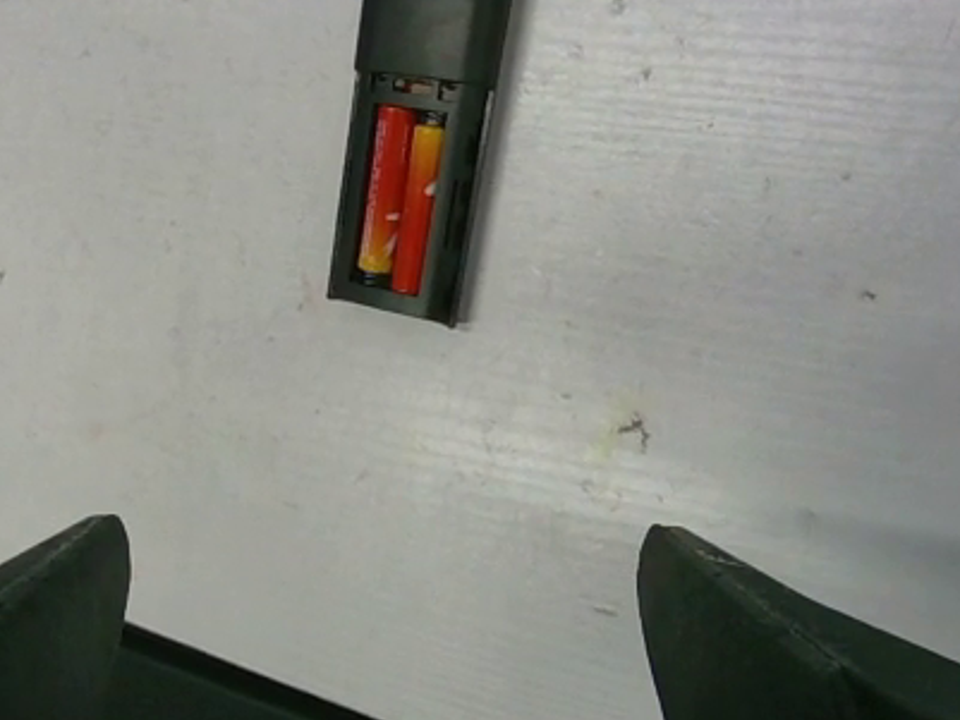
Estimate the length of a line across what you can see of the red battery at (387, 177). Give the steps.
True size ≈ 4.5 cm
Opposite edges: (372, 283), (397, 108)
Size in the image = sqrt((397 - 372)^2 + (283 - 108)^2) = 177 px
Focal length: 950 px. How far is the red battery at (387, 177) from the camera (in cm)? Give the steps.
Depth = focal length * true size / size in the image = 950 * 4.5 / 177 = 24.2 cm
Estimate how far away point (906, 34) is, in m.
0.194
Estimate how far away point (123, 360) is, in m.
0.312
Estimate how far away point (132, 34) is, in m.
0.287
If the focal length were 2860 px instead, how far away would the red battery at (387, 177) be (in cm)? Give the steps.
Depth = focal length * true size / size in the image = 2860 * 4.5 / 177 = 72.7 cm
